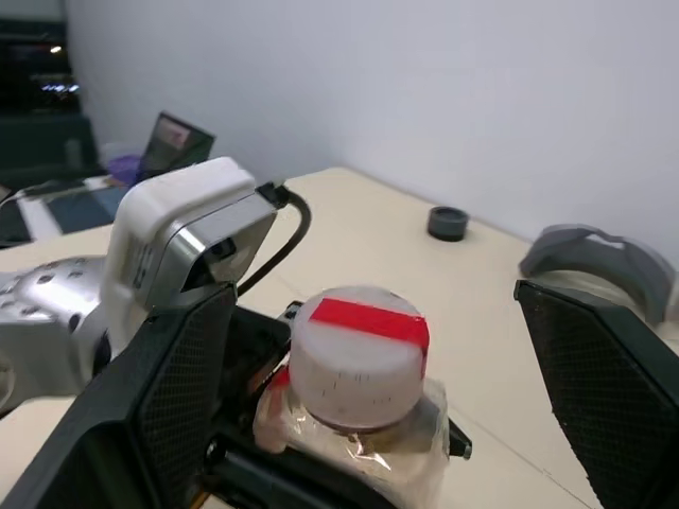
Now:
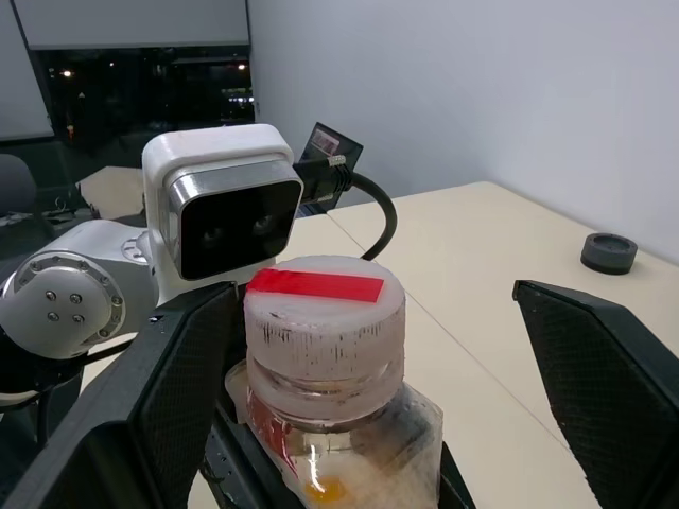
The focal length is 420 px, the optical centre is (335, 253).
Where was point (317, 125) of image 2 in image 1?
[162, 116]
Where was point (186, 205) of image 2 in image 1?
moved
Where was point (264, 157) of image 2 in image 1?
moved
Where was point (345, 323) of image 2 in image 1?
moved
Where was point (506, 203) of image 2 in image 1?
[359, 186]
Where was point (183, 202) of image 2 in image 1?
moved
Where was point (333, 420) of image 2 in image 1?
moved
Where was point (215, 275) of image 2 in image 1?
moved
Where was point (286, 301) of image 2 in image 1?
moved
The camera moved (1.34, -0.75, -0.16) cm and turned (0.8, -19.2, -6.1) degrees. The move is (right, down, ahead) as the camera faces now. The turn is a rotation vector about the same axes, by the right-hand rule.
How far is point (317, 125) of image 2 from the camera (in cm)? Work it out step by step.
In image 1: (162, 116)
Lens distortion: small
Without the rotation = (162, 116) rotated by (-0.8, 19.2, 6.1) degrees = (325, 123)
Parallax in x = 325 - 317 = 8 px, too small to triangulate
Depth by eye: about 94.8 cm
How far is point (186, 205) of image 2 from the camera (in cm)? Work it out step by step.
In image 1: it moved, so can't triangulate
Depth by eye: about 10.8 cm
